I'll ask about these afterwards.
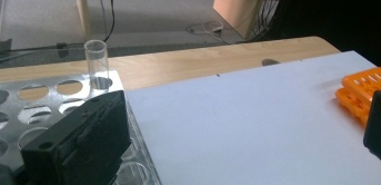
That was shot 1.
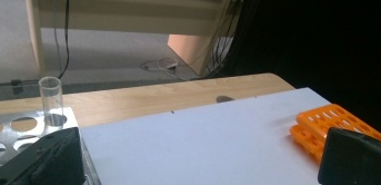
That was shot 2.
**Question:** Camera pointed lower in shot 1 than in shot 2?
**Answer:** Yes.

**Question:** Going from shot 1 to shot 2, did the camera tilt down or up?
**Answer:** Up.

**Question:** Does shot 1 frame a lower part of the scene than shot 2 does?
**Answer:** Yes.

